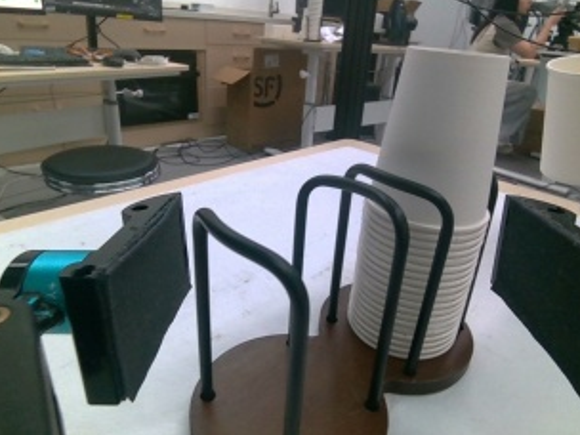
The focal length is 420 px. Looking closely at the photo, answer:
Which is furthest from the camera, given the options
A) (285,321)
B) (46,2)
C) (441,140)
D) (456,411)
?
(46,2)

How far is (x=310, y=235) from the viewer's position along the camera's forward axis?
43.5cm

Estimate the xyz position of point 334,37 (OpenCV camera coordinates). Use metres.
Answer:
(0.269, -1.075, 2.446)

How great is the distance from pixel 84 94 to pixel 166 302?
2382 millimetres

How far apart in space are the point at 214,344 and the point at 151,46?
270.2 centimetres

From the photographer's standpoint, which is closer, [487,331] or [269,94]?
[487,331]

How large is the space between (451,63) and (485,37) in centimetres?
339.7

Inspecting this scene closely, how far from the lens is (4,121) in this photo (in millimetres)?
1737

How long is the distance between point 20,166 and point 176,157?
82.8cm

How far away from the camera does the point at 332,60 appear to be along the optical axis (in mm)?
2606

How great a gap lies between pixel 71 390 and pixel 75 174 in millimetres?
1027

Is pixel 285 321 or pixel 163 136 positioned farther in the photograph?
pixel 163 136

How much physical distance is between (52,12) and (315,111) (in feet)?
4.380

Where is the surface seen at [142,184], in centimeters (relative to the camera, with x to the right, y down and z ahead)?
(-42.7, -9.7, 121.3)

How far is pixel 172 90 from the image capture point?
9.195 ft

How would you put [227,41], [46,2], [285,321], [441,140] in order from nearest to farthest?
[441,140] < [285,321] < [46,2] < [227,41]

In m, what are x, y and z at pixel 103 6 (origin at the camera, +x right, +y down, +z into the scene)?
(-0.764, -0.868, 1.710)

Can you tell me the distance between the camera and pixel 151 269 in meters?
0.085

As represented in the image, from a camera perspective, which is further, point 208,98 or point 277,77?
point 208,98

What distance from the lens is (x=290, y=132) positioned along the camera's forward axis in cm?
292.4

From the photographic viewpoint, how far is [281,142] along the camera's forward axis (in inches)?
114.47

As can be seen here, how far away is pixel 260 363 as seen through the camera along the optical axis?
0.836 ft

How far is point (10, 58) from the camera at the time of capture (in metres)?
1.389
